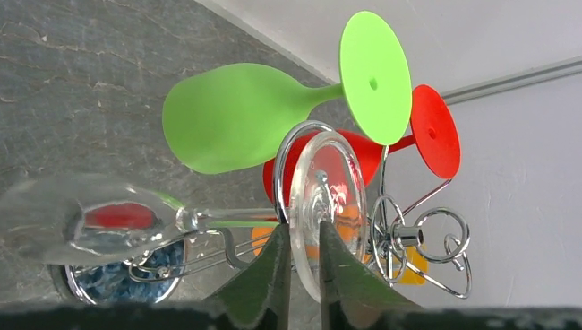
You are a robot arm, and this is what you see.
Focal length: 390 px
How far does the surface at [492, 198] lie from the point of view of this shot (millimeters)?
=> That's 870 millimeters.
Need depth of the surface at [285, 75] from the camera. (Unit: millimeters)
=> 266 millimeters or so.
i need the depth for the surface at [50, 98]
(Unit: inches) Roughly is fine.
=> Somewhere near 16 inches.
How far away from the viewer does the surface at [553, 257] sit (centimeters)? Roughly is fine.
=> I'd say 77 centimeters.
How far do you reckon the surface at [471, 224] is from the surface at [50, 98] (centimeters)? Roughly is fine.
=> My estimate is 85 centimeters.
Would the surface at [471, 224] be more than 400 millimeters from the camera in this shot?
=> yes
